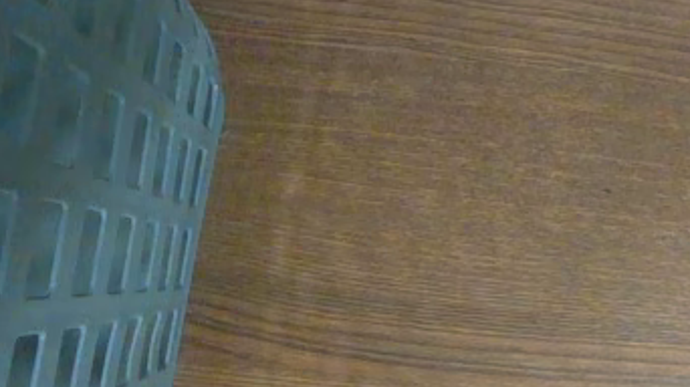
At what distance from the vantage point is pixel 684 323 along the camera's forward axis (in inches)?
12.20

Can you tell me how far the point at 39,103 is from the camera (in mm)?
208

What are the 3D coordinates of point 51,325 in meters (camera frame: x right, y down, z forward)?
(-0.093, 0.043, 0.228)

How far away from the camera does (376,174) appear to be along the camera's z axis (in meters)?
0.352

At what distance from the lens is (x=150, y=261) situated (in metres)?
0.303

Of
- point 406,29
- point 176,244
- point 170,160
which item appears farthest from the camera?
point 406,29

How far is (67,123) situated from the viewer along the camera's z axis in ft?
0.733

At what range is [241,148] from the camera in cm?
36.8

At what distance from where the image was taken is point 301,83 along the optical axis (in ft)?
1.205

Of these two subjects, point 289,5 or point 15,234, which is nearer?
point 15,234

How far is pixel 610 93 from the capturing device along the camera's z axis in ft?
1.100

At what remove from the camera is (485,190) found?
340 mm

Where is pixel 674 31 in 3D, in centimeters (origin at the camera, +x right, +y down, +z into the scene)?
(17.6, -8.8, 33.4)

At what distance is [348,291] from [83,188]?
148 millimetres

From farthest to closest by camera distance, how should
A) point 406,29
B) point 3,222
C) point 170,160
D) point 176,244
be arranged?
point 406,29
point 176,244
point 170,160
point 3,222

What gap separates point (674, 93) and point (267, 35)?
221 mm

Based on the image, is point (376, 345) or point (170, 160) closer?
point (170, 160)

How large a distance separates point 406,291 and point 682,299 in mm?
145

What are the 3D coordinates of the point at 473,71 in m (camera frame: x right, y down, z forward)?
(0.069, -0.065, 0.351)

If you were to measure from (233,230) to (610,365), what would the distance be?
21.0 centimetres

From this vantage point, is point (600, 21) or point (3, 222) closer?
point (3, 222)

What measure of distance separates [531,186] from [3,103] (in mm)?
235

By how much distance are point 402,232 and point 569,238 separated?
3.46 inches
